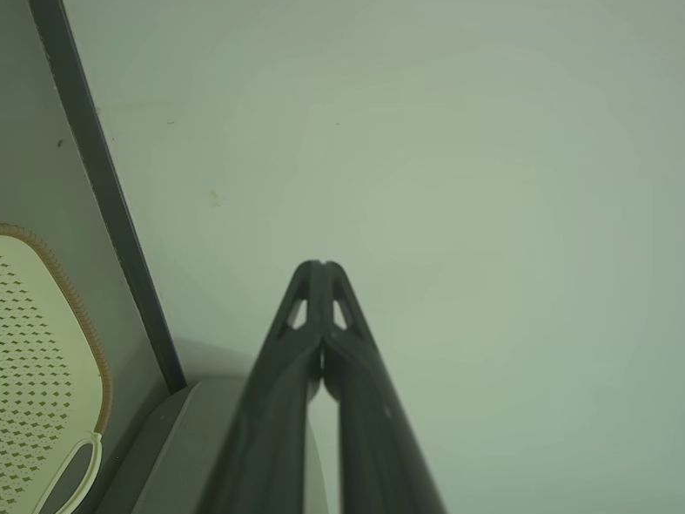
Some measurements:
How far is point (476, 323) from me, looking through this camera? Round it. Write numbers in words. Seventy-seven centimetres.
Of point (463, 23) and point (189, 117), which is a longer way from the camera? Point (189, 117).
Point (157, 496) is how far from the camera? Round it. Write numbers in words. Sixty-four centimetres.
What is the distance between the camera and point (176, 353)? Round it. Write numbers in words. Eighty-eight centimetres.
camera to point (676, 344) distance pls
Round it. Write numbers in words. Seventy-four centimetres.
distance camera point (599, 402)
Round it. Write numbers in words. Eighty-two centimetres.
